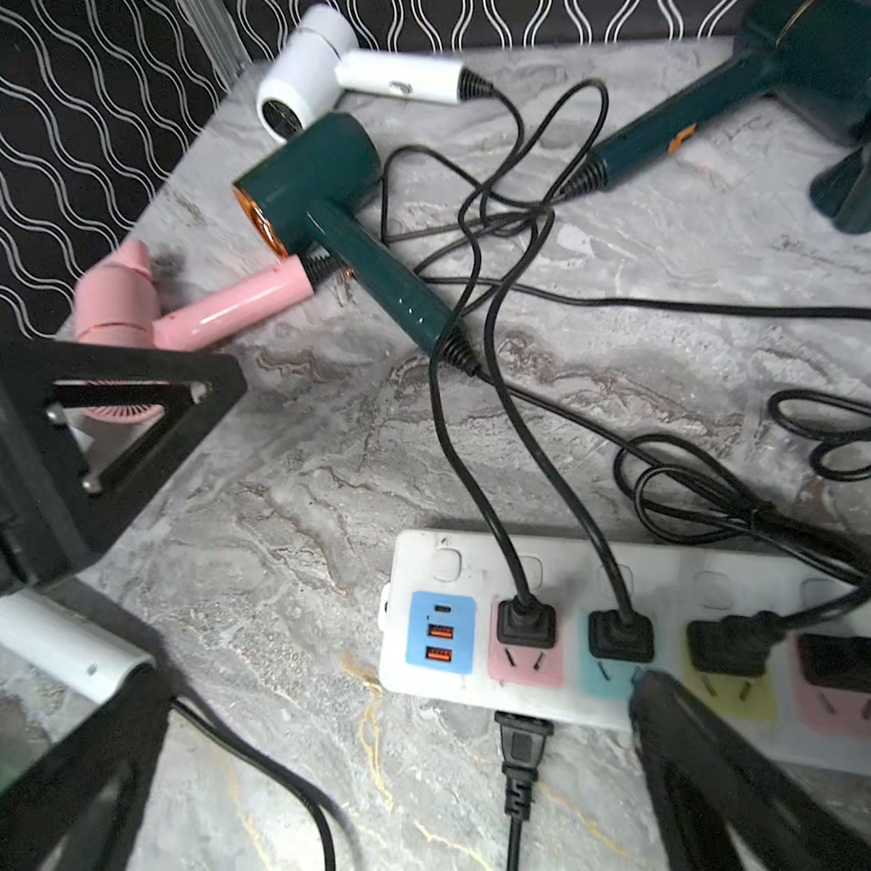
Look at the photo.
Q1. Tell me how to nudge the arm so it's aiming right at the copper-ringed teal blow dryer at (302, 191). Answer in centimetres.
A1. Left 8.6 cm, up 7.0 cm

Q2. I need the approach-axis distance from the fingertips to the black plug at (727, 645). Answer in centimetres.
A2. About 8.2 cm

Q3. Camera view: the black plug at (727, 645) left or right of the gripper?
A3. Right

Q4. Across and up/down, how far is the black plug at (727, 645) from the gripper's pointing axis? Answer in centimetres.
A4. Right 13.4 cm, down 7.8 cm

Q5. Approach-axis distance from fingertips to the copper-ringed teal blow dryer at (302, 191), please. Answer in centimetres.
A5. About 37.2 cm

